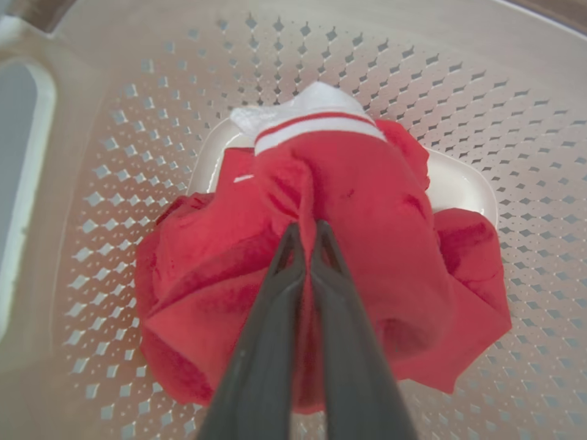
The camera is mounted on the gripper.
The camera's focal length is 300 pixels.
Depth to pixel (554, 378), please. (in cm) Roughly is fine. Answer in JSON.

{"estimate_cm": 18}

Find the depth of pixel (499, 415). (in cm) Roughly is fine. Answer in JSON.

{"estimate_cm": 19}

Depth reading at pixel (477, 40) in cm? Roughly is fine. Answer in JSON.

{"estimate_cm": 12}

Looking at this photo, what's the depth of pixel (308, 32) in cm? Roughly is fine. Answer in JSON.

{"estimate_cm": 14}

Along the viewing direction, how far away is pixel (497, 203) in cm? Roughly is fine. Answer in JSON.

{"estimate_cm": 23}

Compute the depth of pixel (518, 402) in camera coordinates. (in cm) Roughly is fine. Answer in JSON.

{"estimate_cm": 19}

